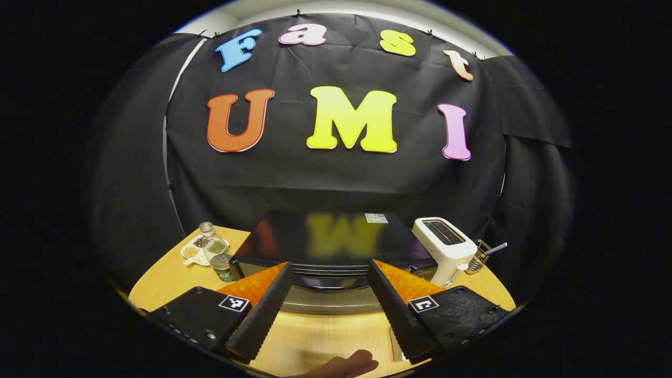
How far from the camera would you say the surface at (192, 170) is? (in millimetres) 529 millimetres.
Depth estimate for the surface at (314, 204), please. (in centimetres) 59 centimetres.
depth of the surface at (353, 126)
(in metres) 0.54 metres.
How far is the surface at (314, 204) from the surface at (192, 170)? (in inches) 22 inches.
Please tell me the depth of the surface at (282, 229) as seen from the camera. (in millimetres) 283 millimetres.
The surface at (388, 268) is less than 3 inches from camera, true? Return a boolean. False
